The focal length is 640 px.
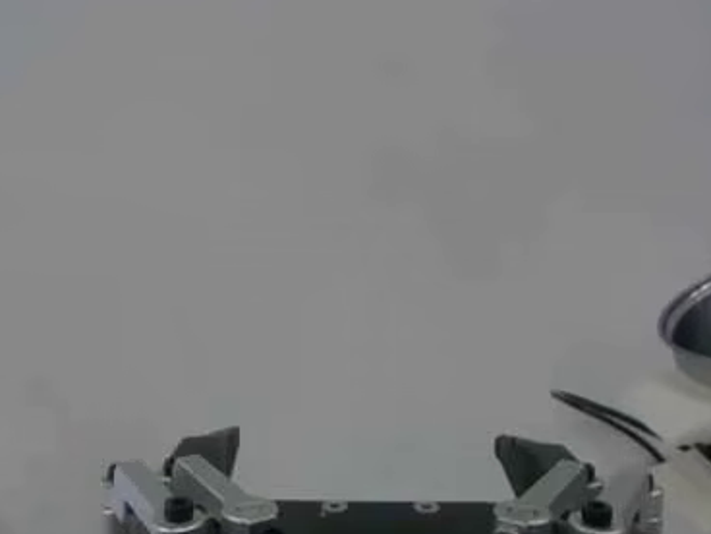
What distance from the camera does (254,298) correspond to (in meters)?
0.656

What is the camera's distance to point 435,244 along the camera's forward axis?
2.145 ft

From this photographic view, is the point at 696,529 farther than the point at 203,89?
No

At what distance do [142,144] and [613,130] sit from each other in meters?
0.473

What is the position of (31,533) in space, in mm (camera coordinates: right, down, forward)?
(-359, 294, 678)

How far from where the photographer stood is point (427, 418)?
2.202ft

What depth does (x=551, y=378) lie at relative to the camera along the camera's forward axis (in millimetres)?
669

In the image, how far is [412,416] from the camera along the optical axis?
67.1 centimetres

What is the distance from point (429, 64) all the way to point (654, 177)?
0.826 feet

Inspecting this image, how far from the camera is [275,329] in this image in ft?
2.165

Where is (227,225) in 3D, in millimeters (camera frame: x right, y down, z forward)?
(-132, -42, 649)

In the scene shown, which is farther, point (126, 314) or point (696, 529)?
point (126, 314)

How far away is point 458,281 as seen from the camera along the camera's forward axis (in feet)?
2.157

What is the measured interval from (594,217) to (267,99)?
35.0cm

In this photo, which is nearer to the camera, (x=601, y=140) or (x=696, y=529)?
(x=696, y=529)

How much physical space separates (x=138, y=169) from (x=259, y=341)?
0.705ft

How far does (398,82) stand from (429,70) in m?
0.032

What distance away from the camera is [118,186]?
64.4cm

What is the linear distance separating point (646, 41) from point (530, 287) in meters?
0.264

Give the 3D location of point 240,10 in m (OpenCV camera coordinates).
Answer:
(-0.114, -0.252, 0.632)

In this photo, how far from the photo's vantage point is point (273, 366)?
66.3 cm
